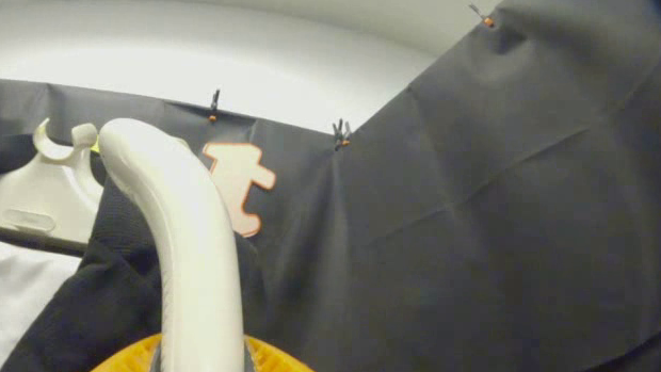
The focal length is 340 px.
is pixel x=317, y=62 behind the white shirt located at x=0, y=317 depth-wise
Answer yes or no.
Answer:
Yes.
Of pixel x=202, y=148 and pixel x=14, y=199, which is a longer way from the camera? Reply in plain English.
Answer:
It would be pixel x=202, y=148.
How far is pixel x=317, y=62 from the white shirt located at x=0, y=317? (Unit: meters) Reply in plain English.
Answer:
Roughly 1.37 meters in a straight line.
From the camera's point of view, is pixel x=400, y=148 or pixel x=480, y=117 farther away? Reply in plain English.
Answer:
Pixel x=400, y=148 sits farther back.
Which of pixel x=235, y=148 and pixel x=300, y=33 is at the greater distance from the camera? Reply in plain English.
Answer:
Pixel x=300, y=33, by depth.
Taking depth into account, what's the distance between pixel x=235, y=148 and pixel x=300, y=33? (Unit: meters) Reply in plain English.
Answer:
They're about 0.87 meters apart.
